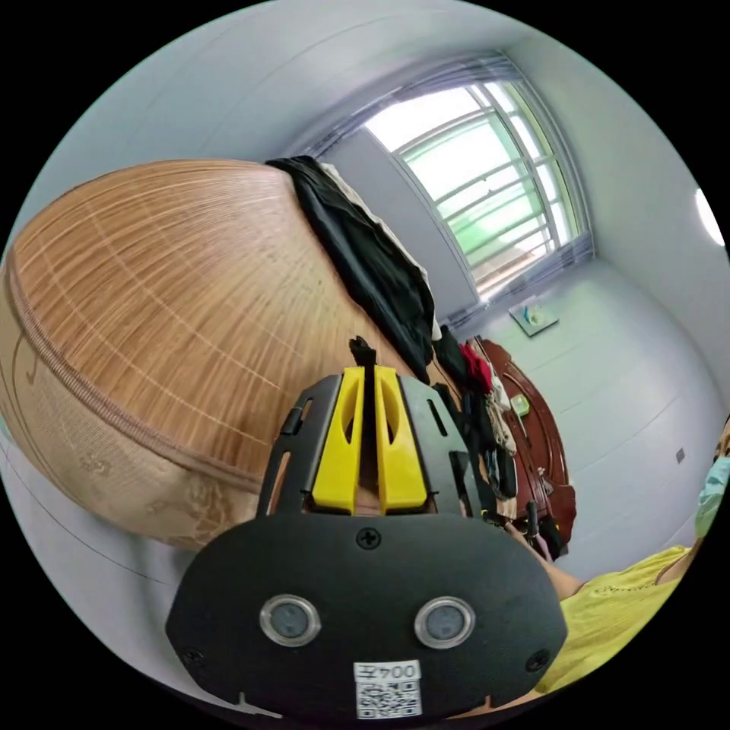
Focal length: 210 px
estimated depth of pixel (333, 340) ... 49.0 cm
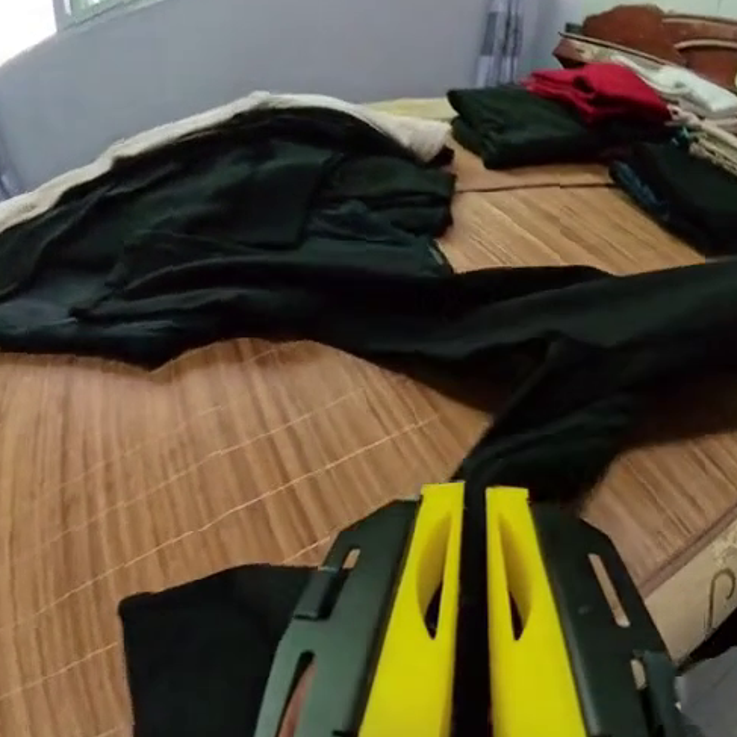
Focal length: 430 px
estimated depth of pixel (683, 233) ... 86.1 cm
